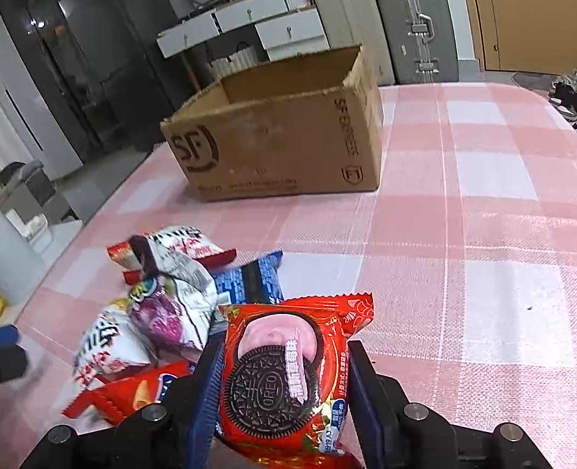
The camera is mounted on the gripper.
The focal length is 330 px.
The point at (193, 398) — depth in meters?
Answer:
0.08
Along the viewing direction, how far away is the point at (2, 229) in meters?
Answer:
0.55
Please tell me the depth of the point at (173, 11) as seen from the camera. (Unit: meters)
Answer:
1.98
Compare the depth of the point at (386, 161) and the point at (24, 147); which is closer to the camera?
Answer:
point at (386, 161)
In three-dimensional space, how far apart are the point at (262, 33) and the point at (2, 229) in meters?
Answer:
1.64
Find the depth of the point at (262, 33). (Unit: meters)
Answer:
1.63
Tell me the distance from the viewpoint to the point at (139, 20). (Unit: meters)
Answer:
1.70
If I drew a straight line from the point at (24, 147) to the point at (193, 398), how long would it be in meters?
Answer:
3.80
